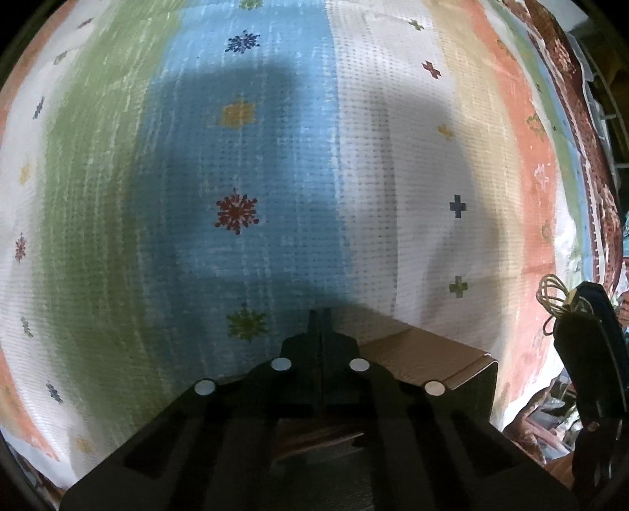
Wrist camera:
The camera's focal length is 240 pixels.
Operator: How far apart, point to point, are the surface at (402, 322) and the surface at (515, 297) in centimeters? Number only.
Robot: 13.9
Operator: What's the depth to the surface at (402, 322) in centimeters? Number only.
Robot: 14.1
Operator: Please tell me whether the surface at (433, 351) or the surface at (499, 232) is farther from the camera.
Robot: surface at (499, 232)
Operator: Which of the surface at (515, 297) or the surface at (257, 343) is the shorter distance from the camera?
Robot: surface at (257, 343)
